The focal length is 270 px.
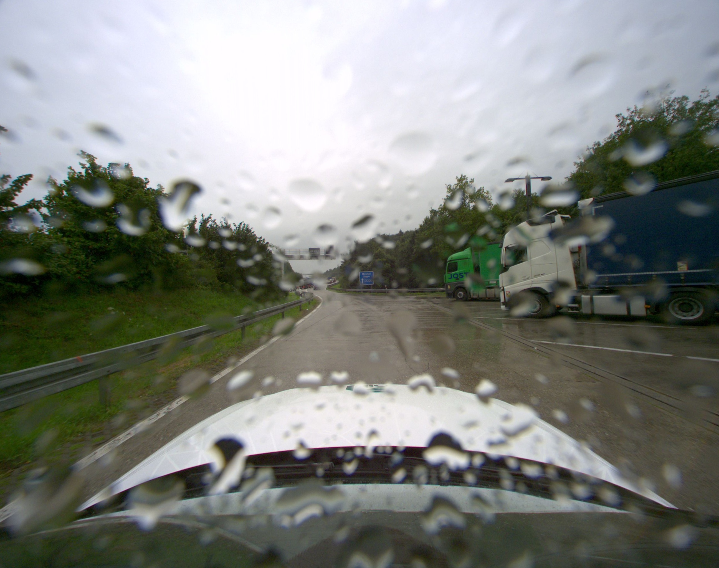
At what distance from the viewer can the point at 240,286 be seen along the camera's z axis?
1732 cm

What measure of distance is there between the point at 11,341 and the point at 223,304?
787 centimetres

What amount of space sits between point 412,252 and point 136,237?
57179 millimetres

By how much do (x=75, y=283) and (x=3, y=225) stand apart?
2582mm

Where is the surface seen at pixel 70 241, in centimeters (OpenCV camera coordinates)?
(-854, -117, 781)

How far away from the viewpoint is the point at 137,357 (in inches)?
146

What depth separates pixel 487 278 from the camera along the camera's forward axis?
18338 millimetres

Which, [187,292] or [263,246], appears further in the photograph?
[263,246]

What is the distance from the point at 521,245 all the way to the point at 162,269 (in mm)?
13648

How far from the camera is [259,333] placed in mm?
8017

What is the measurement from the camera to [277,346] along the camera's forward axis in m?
6.58

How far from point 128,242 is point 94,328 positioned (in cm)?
306

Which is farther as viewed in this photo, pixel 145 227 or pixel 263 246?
pixel 263 246

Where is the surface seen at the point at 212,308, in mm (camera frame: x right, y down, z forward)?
(-6722, 1125, 11903)

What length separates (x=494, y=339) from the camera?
6.98 metres

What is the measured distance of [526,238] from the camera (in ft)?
34.2

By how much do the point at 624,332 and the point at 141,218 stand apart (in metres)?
14.4

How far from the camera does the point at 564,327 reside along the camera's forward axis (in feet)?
26.3

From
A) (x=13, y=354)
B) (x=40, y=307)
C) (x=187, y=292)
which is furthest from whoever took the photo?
(x=187, y=292)

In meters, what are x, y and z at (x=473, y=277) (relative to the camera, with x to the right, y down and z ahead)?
(7.76, -0.36, 19.21)

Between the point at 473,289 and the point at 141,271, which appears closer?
the point at 141,271

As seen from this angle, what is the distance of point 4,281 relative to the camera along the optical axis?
592cm

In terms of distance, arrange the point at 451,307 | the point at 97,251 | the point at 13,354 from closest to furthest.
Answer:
the point at 13,354
the point at 97,251
the point at 451,307
